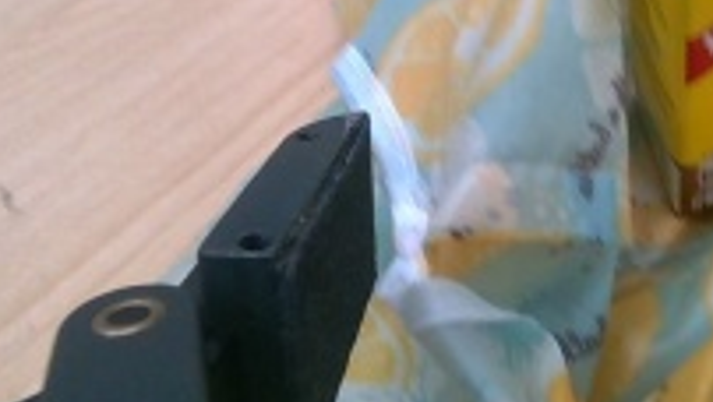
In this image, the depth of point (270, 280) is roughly 74 mm.
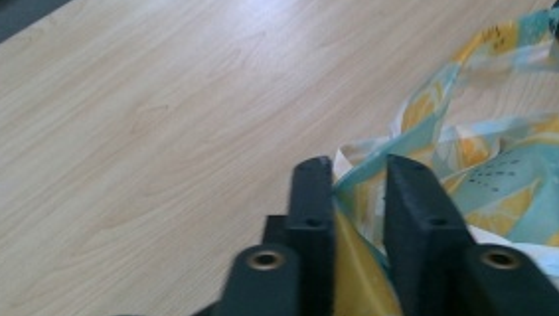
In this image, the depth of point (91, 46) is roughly 377 mm.
